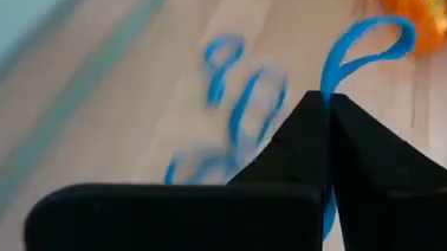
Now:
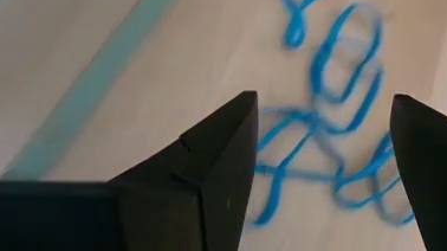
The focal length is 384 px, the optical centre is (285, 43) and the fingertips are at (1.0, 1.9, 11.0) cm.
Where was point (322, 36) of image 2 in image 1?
[238, 94]
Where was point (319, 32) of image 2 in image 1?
[236, 91]
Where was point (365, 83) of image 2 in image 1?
[273, 130]
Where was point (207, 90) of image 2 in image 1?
[140, 144]
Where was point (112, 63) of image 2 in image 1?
[55, 123]
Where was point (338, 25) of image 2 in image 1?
[251, 85]
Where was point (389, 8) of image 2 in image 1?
[291, 71]
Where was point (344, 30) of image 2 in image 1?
[256, 89]
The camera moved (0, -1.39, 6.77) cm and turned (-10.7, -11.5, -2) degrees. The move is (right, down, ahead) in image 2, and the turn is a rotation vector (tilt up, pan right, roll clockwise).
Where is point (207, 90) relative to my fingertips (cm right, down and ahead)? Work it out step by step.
In image 1: (140, 144)
Lens distortion: small
With the camera's turn undone = (140, 144) rotated by (10.7, 11.5, 2) degrees = (224, 63)
Shift in y = 63 - 90 = -27 px
Pixels from centre = 63 - 43 = 20 px
Depth = (focal length * move down - pixels from centre * move ahead) / shift = (384 * (-1.39) - 20 * 6.77) / (-27) = (-533.76 - 135.4) / (-27) = -669.16 / (-27) = 24.8 cm
Right of the camera = (x - centre x) * depth / focal length = (207 - 285) * 24.8 / 384 = -5.0 cm
Down from the camera = (y - centre y) * depth / focal length = (90 - 43) * 24.8 / 384 = 3.0 cm
Offset = (right, down, depth) - fingertips = (-5.0, 3.0, 24.8) - (1.0, 1.9, 11.0) = (-6.0, 1.1, 13.8) cm
If I closed now, would that point be between the fingertips? no
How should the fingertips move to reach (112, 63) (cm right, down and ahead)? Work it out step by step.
In image 1: (55, 123)
Lens distortion: small
With the camera's turn undone = (55, 123) rotated by (10.7, 11.5, 2) degrees = (152, 40)
Shift in x = 152 - 112 = 40 px
Pixels from centre = 152 - 285 = -133 px
Depth = (focal length * move right - pixels from centre * move ahead) / shift = (384 * 0 - (-133) * 6.77) / 40 = (0 - (-900.41)) / 40 = 900.41 / 40 = 22.5 cm
Right of the camera = (x - centre x) * depth / focal length = (112 - 285) * 22.5 / 384 = -10.1 cm
Down from the camera = (y - centre y) * depth / focal length = (63 - 43) * 22.5 / 384 = 1.2 cm
Offset = (right, down, depth) - fingertips = (-10.1, 1.2, 22.5) - (1.0, 1.9, 11.0) = (-11.1, -0.7, 11.5) cm
If I closed now, would that point be between the fingertips? no
